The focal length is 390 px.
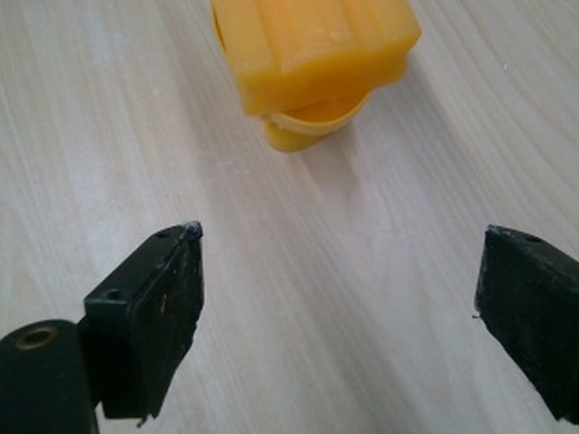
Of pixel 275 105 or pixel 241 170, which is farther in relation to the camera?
pixel 241 170

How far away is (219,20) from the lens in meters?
0.151

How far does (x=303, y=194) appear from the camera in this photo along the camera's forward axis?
0.214m

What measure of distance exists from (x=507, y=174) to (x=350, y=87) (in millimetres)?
114

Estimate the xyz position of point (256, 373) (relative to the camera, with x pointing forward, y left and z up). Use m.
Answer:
(0.186, 0.016, -0.074)

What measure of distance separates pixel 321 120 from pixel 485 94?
0.413 ft

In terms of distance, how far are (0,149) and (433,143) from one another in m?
0.250

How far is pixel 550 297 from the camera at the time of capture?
0.071m

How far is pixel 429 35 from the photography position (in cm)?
24.5

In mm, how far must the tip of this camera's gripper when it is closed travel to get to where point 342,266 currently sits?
92

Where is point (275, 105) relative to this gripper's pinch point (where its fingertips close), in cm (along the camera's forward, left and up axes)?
(4.6, 1.8, 5.1)

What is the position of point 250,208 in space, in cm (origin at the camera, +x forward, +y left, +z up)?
(21.3, 2.1, 0.4)

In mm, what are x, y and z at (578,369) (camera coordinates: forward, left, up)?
(65, -49, -26)

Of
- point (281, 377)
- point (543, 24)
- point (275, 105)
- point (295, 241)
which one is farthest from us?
point (543, 24)

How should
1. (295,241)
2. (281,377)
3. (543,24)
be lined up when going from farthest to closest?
(543,24)
(295,241)
(281,377)

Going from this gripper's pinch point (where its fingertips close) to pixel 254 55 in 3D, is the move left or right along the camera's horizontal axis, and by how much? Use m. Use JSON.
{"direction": "left", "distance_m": 0.025}

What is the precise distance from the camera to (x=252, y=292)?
7.82 inches

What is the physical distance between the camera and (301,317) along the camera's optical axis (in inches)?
7.62

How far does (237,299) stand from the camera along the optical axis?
0.198 metres

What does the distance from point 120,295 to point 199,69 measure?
0.208 meters

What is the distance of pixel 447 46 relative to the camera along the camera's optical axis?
242 millimetres

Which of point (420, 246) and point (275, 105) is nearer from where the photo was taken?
point (275, 105)

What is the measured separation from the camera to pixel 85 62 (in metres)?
0.250

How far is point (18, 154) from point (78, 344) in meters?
0.217

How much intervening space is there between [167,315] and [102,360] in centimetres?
1.4

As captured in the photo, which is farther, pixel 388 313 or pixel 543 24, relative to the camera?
pixel 543 24

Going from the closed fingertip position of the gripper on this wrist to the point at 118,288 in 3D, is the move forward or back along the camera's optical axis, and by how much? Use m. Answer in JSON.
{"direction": "back", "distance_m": 0.045}
